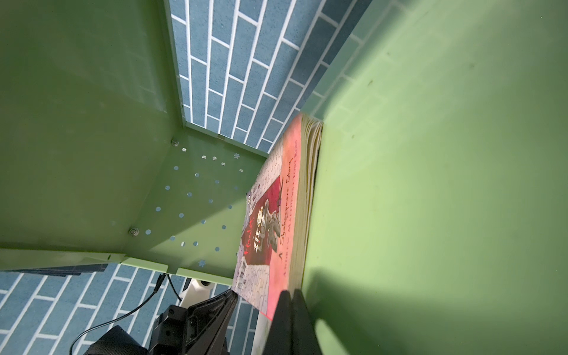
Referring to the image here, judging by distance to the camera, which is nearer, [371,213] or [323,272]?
[371,213]

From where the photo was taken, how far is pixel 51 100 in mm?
105

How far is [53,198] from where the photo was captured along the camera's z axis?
0.424ft

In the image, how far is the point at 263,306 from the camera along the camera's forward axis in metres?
0.133

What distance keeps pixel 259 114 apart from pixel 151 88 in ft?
1.188

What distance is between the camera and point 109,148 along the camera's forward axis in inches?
6.57

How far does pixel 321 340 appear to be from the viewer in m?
0.087

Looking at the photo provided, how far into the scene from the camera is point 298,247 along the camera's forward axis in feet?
0.376

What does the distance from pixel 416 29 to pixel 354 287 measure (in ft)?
0.293

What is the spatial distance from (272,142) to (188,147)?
34.1cm

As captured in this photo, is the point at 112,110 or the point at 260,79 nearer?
the point at 112,110

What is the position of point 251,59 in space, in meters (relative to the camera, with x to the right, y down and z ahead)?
(-0.077, -0.245, 0.416)

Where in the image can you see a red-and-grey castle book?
(270, 221)

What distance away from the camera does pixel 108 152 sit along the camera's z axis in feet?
0.547

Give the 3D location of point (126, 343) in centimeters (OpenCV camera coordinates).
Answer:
(-20.9, 19.0, 25.7)

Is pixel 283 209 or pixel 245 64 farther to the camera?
pixel 245 64

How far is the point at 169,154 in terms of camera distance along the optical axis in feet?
0.998

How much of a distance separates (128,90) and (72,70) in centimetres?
5.7
